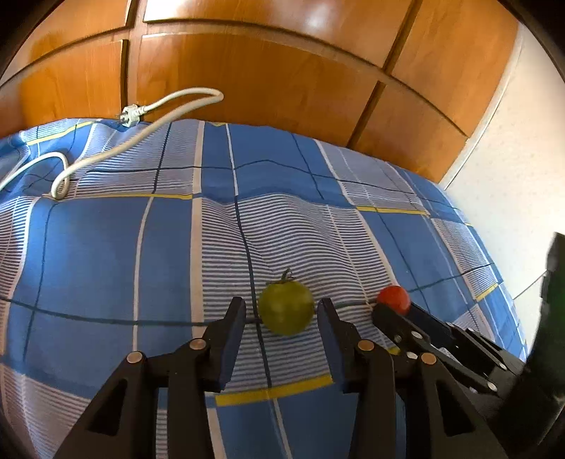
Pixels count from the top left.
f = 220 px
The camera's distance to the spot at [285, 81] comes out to 0.244 m.
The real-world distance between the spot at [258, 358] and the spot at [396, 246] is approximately 0.182 m.
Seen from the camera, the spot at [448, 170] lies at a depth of 0.472 m.
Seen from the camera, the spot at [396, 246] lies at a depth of 0.213 m.
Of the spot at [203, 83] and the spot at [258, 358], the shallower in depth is the spot at [258, 358].
